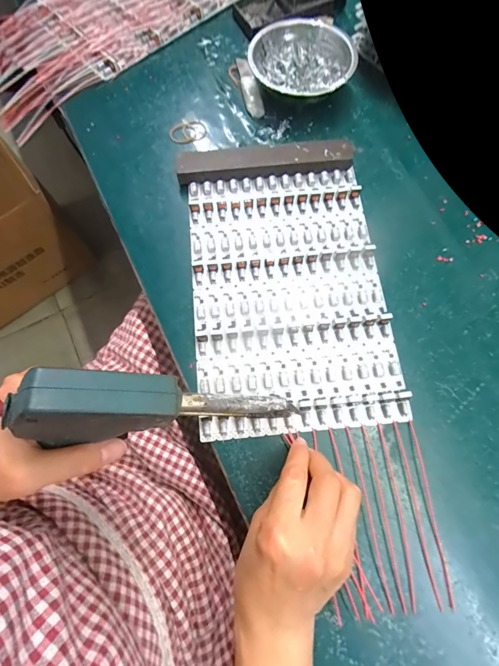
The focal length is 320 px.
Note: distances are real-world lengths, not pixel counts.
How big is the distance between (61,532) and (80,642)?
0.115 meters

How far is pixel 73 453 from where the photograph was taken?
204 mm

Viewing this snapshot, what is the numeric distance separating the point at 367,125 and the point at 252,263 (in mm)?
240

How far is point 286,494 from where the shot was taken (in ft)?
0.740

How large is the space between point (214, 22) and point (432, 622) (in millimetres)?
709

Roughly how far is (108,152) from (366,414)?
0.400 meters

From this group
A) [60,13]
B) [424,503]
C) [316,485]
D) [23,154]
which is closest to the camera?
[316,485]

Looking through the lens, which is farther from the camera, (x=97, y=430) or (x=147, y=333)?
(x=147, y=333)

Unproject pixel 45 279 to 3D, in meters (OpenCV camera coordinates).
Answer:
(-0.649, -0.169, 1.029)

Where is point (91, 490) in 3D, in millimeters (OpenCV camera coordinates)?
(-160, 159, 326)

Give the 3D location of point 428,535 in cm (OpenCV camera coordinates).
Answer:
(14.8, 16.8, 26.8)

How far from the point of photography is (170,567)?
0.295m

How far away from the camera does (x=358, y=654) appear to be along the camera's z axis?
0.242 m

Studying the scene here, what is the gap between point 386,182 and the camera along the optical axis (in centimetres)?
37.1

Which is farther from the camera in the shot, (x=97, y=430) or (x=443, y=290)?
(x=443, y=290)

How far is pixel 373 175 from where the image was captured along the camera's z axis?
1.217 ft

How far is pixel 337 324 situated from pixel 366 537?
18.5cm

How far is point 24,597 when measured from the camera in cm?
17.7

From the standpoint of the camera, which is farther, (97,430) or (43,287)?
(43,287)

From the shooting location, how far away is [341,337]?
31.4 centimetres

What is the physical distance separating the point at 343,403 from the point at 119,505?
0.239m

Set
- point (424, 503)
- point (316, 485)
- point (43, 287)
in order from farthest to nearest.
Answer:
point (43, 287), point (424, 503), point (316, 485)

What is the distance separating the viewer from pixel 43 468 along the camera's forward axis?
0.195 meters
